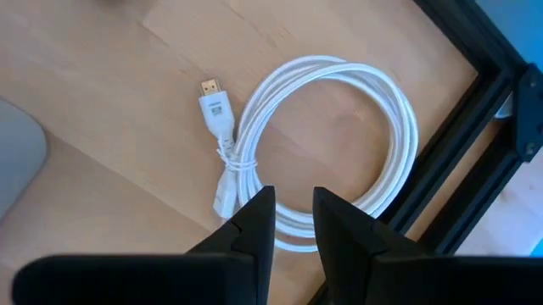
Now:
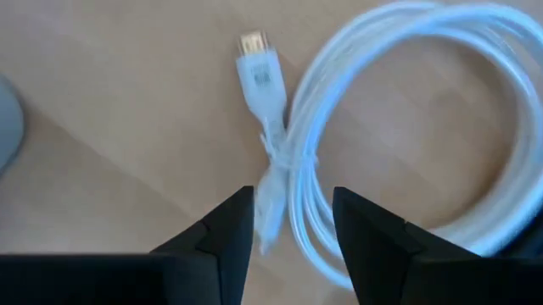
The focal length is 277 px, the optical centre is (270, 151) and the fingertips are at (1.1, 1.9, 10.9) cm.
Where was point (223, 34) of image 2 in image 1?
[188, 81]
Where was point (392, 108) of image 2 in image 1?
[308, 126]
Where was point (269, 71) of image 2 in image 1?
[222, 106]
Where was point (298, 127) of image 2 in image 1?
[243, 142]
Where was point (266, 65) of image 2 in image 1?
[220, 102]
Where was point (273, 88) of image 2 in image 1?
[225, 117]
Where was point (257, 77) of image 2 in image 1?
[214, 110]
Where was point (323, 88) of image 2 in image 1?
[257, 117]
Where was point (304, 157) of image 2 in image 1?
[247, 162]
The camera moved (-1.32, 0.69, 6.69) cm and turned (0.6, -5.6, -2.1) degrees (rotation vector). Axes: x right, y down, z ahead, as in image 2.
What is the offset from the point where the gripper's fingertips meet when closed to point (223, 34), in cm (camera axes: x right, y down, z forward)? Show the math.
Match in image 1: (188, 81)
Lens distortion: small
Without the rotation = (188, 81) rotated by (-0.6, 5.6, 2.1) degrees = (219, 83)
Disparity in y = 83 − 34 = 49 px
Pixels from centre = 83 − 151 = -68 px
Depth = (focal length × move down − pixels from centre × move ahead) ÷ disparity = (277 × 0.69 − (-68) × 6.69) ÷ 49 = (191.13 − (-454.92)) ÷ 49 = 646.05 ÷ 49 = 13.2 cm
Right of the camera = (x − centre x) × depth ÷ focal length = (223 − 270) × 13.2 ÷ 277 = -2.2 cm
Down from the camera = (y − centre y) × depth ÷ focal length = (34 − 151) × 13.2 ÷ 277 = -5.6 cm
From the fingertips = (right, down, depth) − fingertips = (-2.2, -5.6, 13.2) − (1.1, 1.9, 10.9) = (-3.3, -7.5, 2.3) cm
Between the fingers? no
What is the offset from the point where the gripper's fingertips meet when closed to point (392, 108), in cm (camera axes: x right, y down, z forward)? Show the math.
Match in image 1: (308, 126)
Lens distortion: small
Without the rotation = (308, 126) rotated by (-0.6, 5.6, 2.1) degrees = (337, 130)
Disparity in x = 337 − 392 = -55 px
Pixels from centre = 337 − 270 = 67 px
Depth = (focal length × move right − pixels from centre × move ahead) ÷ disparity = (277 × (-1.32) − 67 × 6.69) ÷ (-55) = (-365.64 − 448.23) ÷ (-55) = -813.87 ÷ (-55) = 14.8 cm
Right of the camera = (x − centre x) × depth ÷ focal length = (392 − 270) × 14.8 ÷ 277 = 6.5 cm
Down from the camera = (y − centre y) × depth ÷ focal length = (108 − 151) × 14.8 ÷ 277 = -2.3 cm
From the fingertips = (right, down, depth) − fingertips = (6.5, -2.3, 14.8) − (1.1, 1.9, 10.9) = (5.4, -4.2, 3.9) cm
Between the fingers? no
